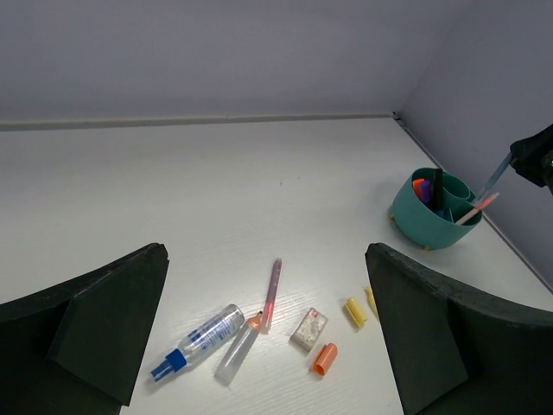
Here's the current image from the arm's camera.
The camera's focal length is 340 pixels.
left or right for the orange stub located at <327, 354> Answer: Right
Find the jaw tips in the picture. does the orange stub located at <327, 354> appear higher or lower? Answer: Lower
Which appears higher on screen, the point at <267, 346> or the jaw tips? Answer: The jaw tips
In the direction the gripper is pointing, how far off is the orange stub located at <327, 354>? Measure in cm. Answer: 5.5 cm
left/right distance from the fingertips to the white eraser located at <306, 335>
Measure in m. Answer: 0.044 m to the right
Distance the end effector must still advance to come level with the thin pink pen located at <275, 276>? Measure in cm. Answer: 17.1 cm
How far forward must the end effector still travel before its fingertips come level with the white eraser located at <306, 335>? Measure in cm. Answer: 8.1 cm
